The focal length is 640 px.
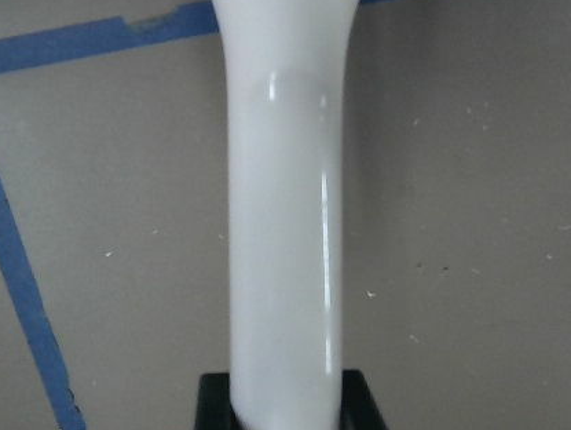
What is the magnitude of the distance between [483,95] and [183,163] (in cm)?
10.3

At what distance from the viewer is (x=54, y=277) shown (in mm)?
217

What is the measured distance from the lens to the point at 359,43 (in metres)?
0.202

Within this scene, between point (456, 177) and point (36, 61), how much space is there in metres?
0.146

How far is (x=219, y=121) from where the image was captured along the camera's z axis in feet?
0.668

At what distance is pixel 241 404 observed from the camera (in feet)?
0.444

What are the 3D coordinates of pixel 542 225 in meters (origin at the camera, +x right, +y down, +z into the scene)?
(0.096, 0.004, 0.250)

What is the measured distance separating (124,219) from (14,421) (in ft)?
0.318

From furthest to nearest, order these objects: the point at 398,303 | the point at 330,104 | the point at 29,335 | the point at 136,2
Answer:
the point at 398,303, the point at 29,335, the point at 136,2, the point at 330,104

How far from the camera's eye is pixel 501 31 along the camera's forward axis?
210 millimetres

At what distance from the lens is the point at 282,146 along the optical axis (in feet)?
0.412

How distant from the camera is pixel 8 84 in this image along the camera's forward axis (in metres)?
0.184

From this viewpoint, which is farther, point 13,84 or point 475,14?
point 475,14

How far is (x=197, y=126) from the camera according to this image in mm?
203

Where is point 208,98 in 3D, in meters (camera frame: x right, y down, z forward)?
(-0.024, -0.037, 0.199)

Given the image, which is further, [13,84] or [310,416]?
[13,84]

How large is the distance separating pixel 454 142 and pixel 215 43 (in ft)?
0.297

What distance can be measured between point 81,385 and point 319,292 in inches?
5.76

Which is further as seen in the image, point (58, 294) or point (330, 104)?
point (58, 294)

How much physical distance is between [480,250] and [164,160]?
125 mm

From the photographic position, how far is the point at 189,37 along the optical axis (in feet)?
0.620

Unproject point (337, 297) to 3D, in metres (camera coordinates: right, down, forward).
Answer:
(0.011, 0.017, 0.137)

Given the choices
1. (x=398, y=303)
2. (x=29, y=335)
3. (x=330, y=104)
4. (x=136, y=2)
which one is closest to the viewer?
(x=330, y=104)
